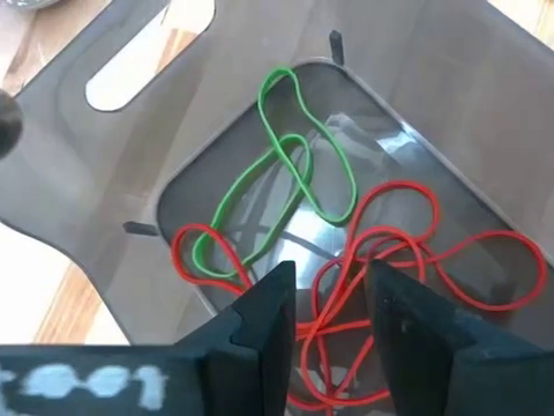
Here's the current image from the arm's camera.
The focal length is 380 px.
How far is the point at 483,127 away from the bin at 471,151? [centimetres] Answer: 1.2 cm
Which is farther away in this picture, the point at 208,134 or the point at 376,384? Answer: the point at 208,134
What is the distance between the camera and the bin at 471,151? [centimetres] Answer: 15.7 cm
How far is the point at 483,127 from where the picture was taken? [centimetres] Answer: 15.7 cm
Okay, the point at 240,207 versus the point at 90,30: which one's closer to the camera? Answer: the point at 240,207
What's the range from the camera to the point at 52,284? [centimetres] Answer: 20.4 cm
How far would I have to move to get from the point at 376,384 to the point at 166,151 in a straight line? [centimetres] Answer: 14.9 cm
